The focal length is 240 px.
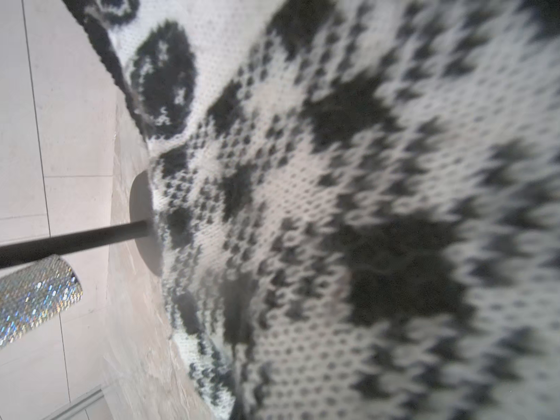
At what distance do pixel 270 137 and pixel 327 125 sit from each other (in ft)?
0.073

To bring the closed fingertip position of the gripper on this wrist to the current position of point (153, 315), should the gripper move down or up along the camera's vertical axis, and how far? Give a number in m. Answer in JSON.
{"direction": "down", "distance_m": 0.100}

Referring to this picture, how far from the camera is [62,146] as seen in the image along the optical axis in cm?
29.1

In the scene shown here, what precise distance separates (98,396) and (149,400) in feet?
1.538

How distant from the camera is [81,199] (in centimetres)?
33.8

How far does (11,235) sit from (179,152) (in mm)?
366

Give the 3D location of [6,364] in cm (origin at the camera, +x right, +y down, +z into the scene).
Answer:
(-53.4, 28.1, 42.8)

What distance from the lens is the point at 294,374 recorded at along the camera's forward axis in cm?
6.5

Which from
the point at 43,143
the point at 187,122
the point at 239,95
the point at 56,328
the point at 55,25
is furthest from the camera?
the point at 56,328

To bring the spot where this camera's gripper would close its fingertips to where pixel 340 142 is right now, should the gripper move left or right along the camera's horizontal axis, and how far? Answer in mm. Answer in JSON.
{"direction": "right", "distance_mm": 20}

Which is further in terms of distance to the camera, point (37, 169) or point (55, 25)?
point (37, 169)

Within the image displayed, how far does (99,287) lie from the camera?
46.7 centimetres

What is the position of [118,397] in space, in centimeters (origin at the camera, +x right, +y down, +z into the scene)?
(-43.8, 47.3, 60.6)

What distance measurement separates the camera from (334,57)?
6.4cm

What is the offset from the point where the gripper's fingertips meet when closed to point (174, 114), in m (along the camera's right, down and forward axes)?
(-0.051, -0.098, 0.024)

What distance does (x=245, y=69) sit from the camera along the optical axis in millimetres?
86

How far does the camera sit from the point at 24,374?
474mm

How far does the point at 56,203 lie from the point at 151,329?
0.224 metres

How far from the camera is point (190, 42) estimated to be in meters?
0.102

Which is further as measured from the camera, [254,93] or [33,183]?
[33,183]

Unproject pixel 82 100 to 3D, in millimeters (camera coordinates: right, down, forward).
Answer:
(-242, -125, 280)

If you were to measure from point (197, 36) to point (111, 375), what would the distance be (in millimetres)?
831

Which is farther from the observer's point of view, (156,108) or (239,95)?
(156,108)

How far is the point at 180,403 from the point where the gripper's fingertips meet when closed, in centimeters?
36.1

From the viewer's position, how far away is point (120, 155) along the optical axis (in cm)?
32.5

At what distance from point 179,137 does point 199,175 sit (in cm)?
2.3

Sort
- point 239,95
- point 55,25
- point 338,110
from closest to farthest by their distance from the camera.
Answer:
point 338,110
point 239,95
point 55,25
